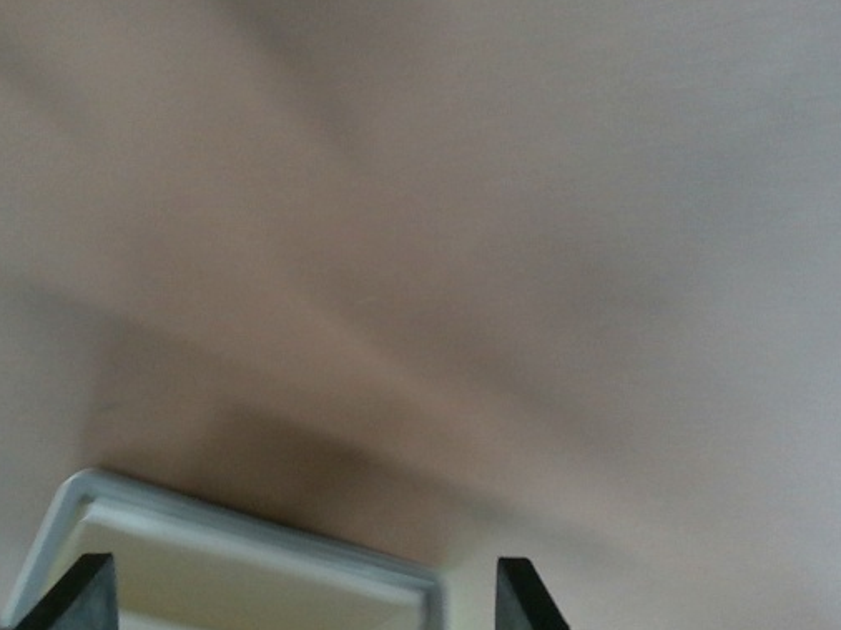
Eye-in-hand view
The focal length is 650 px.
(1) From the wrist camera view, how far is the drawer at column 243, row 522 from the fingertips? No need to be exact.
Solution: Roughly 298 millimeters
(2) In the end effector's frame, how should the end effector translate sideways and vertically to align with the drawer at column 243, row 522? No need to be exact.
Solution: Left: 62 millimeters and down: 85 millimeters
